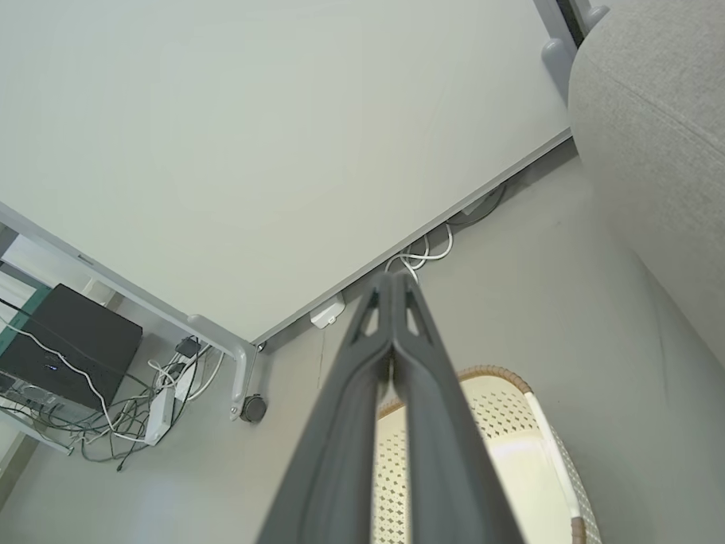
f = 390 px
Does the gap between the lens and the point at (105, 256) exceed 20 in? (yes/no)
yes
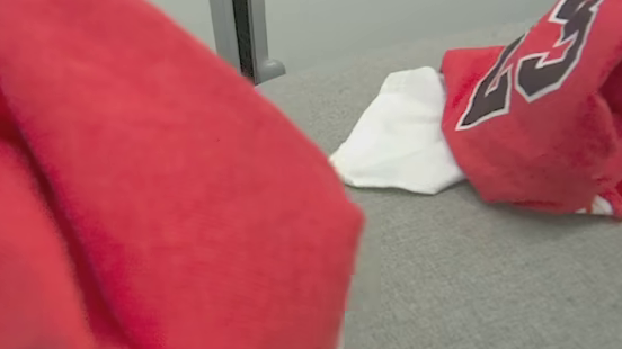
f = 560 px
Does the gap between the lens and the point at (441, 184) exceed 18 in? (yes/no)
no
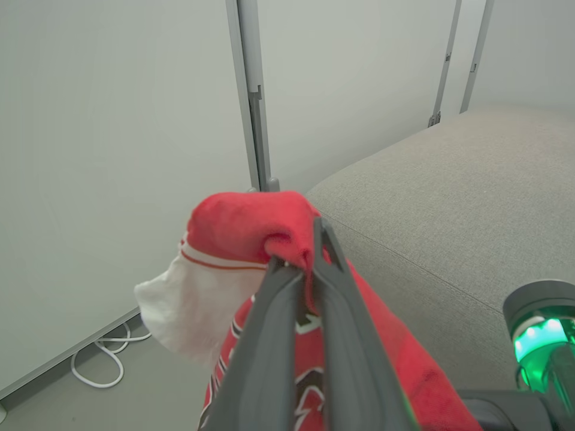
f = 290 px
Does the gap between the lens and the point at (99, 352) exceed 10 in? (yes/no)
yes
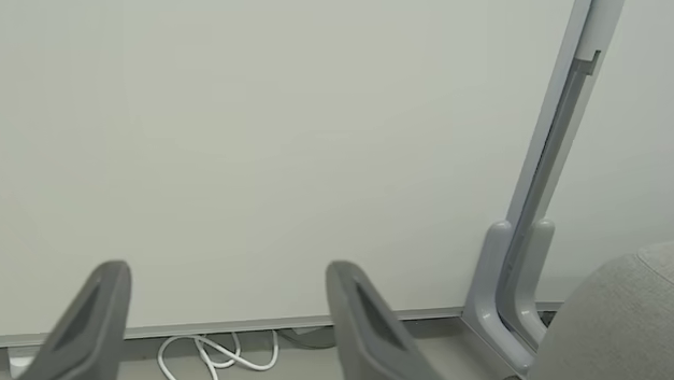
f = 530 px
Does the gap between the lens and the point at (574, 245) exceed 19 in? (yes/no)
yes
